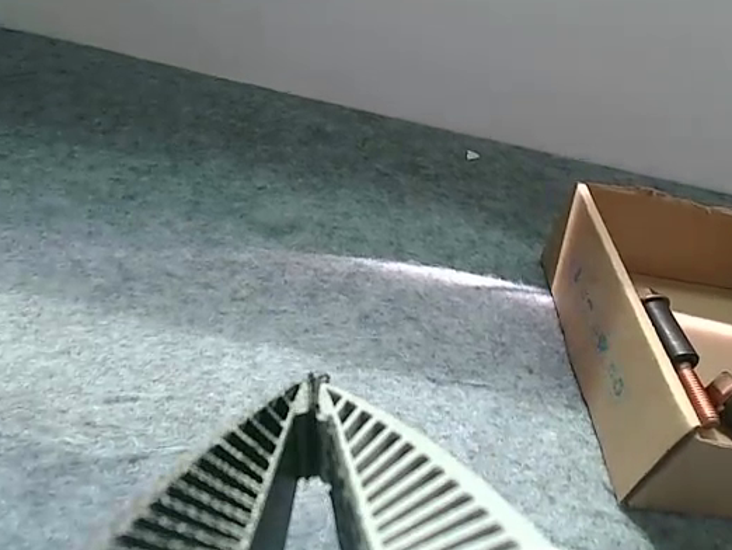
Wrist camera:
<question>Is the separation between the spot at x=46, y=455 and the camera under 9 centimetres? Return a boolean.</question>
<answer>false</answer>
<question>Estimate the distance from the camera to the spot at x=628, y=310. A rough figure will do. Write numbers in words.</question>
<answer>twenty-five centimetres</answer>
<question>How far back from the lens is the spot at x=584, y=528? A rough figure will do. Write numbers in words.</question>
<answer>twenty-three centimetres</answer>
